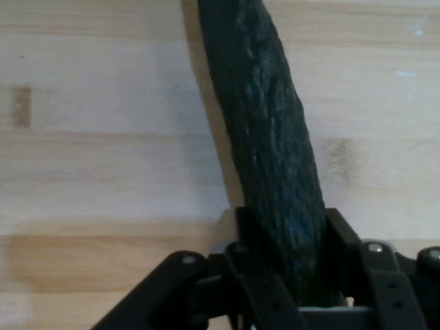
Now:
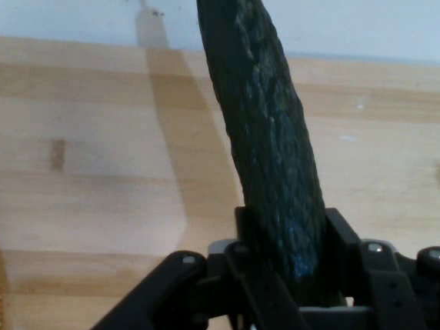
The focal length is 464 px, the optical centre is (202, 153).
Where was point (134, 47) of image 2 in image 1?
out of view
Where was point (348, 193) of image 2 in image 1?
[406, 146]
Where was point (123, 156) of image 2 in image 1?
[110, 107]
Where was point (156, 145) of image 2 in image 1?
[153, 91]
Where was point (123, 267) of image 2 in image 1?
[116, 252]
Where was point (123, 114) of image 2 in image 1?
[107, 50]
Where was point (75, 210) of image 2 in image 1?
[49, 179]
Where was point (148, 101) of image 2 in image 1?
[140, 32]
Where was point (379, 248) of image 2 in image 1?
on the gripper
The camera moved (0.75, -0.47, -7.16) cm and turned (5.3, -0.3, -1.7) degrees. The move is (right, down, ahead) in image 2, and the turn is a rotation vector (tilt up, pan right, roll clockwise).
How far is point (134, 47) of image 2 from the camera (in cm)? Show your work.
Same point in image 1: out of view, so can't triangulate
Depth by eye ≈ 32.2 cm
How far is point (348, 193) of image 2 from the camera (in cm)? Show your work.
Same point in image 1: (406, 146)
Lens distortion: small
Without the rotation = (406, 146) rotated by (-5.3, 0.3, 1.7) degrees = (409, 195)
Shift in x = 409 − 348 = 61 px
Pixels from centre = 409 − 202 = 207 px
Depth = (focal length × move right − pixels from centre × move ahead) / shift = (464 × 0.75 − 207 × (-7.16)) / 61 = (348 − (-1482.12)) / 61 = 1830.12 / 61 = 30.0 cm
